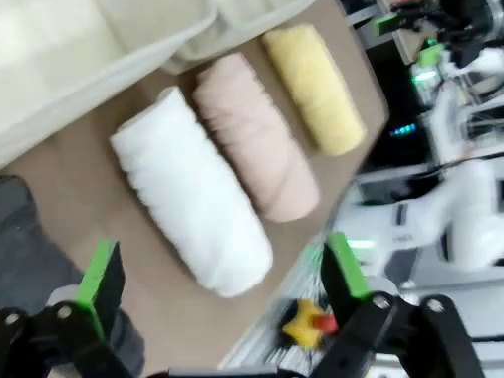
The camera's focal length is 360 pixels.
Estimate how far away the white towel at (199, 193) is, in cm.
34.8
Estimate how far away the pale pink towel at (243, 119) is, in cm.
43.8
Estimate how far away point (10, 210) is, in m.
0.215
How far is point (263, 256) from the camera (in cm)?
35.9
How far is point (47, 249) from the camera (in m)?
0.233
